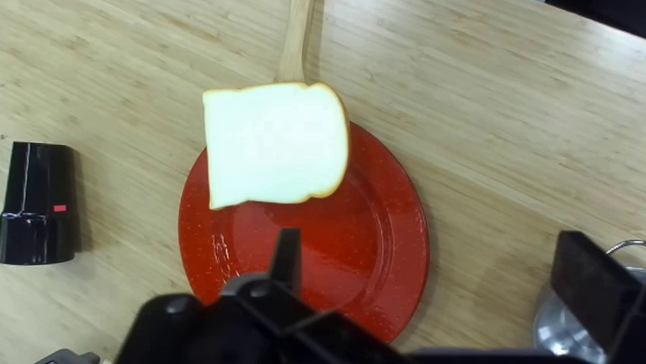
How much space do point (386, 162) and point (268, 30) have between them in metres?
0.172

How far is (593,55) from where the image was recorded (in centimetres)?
35.4

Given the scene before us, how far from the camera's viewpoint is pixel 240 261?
48.9 centimetres

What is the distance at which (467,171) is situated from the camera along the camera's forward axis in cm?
40.1

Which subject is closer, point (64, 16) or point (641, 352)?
point (641, 352)

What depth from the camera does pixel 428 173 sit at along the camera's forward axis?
0.414 metres

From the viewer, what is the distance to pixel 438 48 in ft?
1.299

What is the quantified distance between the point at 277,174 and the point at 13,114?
38.7 centimetres

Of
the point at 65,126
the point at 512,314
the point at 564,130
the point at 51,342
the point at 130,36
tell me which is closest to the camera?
the point at 564,130

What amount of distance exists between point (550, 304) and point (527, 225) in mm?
67

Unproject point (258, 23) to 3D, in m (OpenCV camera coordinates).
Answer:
(-0.061, -0.152, 0.454)

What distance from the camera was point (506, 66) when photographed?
0.378m

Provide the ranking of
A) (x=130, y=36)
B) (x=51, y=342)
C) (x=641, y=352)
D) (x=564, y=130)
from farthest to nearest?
(x=51, y=342) > (x=130, y=36) > (x=564, y=130) > (x=641, y=352)

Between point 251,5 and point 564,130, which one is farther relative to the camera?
point 251,5

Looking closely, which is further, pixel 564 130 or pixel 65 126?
pixel 65 126

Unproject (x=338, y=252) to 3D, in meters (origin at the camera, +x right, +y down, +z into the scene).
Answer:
(0.015, 0.068, 0.451)

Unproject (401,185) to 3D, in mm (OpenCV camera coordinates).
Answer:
(69, 3, 407)

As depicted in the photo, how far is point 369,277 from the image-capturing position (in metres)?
0.441

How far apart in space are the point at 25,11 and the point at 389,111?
44.1cm

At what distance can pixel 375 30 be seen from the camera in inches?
16.30

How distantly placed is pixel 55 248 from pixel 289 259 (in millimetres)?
492

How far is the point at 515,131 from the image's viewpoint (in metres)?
0.382

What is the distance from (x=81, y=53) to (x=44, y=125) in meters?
0.102
